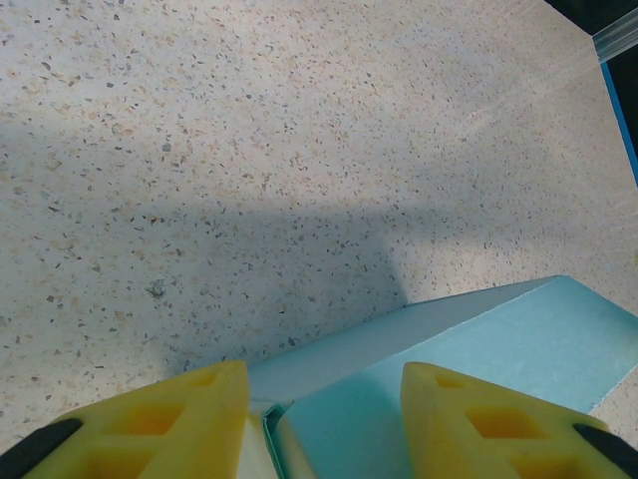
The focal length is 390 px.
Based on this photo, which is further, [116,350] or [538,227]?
[538,227]

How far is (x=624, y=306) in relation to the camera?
1.418 ft

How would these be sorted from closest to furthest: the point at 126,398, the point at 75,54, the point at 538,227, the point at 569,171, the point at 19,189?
the point at 126,398 → the point at 19,189 → the point at 75,54 → the point at 538,227 → the point at 569,171

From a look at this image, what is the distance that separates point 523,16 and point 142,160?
0.53 meters

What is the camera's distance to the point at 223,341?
18.6 cm

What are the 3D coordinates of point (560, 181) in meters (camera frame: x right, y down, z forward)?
(0.269, -0.064, 0.427)

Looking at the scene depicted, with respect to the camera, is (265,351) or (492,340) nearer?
(492,340)

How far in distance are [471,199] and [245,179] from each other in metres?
0.20

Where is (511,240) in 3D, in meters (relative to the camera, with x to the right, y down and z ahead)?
(0.171, 0.002, 0.343)

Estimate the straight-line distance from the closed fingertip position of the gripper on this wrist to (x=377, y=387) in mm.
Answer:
15

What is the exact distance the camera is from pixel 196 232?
0.632 feet

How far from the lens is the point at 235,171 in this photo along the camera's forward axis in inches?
8.38

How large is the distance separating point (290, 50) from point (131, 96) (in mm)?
114

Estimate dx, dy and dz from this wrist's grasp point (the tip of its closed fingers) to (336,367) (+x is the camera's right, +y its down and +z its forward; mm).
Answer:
(4, 4, 22)

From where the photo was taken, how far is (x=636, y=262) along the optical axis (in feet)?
1.59

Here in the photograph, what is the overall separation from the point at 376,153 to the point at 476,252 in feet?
0.38

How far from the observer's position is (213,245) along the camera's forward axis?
7.69 inches

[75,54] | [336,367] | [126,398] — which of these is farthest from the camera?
[75,54]

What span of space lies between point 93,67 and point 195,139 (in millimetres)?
57

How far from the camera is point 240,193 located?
211 millimetres

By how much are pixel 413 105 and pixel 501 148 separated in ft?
0.39

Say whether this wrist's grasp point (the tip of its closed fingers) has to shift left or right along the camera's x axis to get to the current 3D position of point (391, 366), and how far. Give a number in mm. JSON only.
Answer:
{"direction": "right", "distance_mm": 19}

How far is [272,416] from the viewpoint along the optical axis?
0.294 feet

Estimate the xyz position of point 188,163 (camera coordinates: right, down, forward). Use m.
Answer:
(-0.067, -0.039, 0.199)

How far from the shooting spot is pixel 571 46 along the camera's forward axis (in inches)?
22.21

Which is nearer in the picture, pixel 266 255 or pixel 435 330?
pixel 435 330

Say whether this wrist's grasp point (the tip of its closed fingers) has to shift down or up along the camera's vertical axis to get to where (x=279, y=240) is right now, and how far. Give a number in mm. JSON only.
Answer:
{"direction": "up", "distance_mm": 33}
